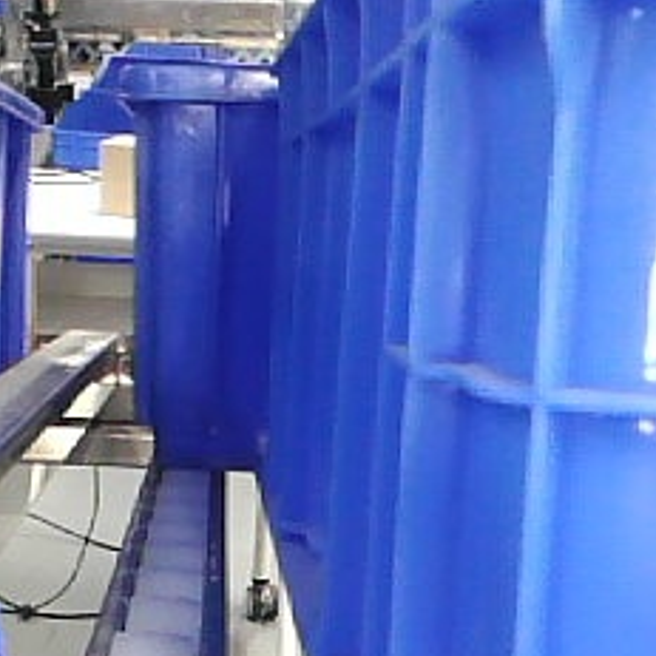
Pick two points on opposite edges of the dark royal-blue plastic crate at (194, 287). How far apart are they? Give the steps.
Physical span: about 18.8 cm
Edges: (194, 61), (194, 467)
Span in pixels = 467 - 61 = 406 px
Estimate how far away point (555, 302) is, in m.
0.185
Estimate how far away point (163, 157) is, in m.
0.591
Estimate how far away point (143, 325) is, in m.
0.635
